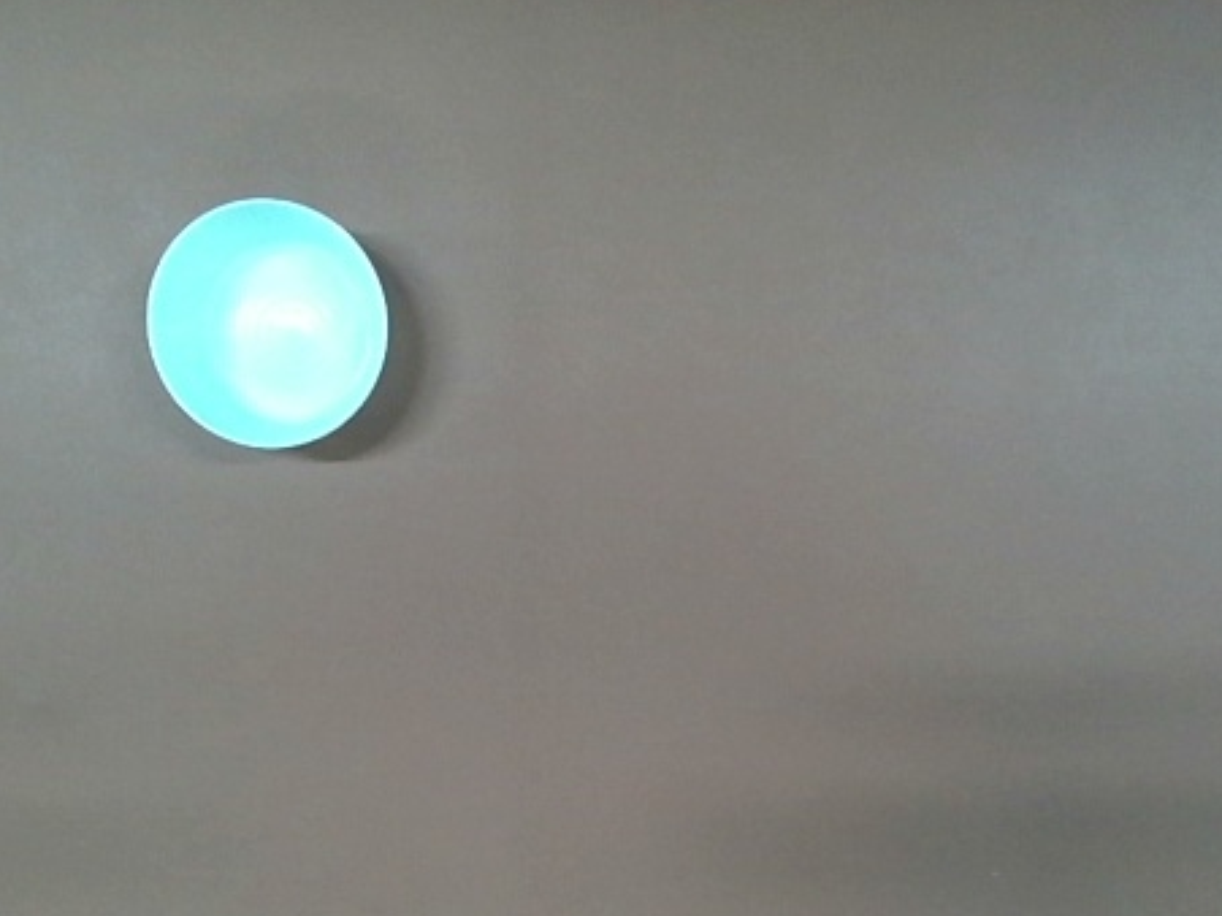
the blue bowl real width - 0.122 m
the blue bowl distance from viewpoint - 0.551 m
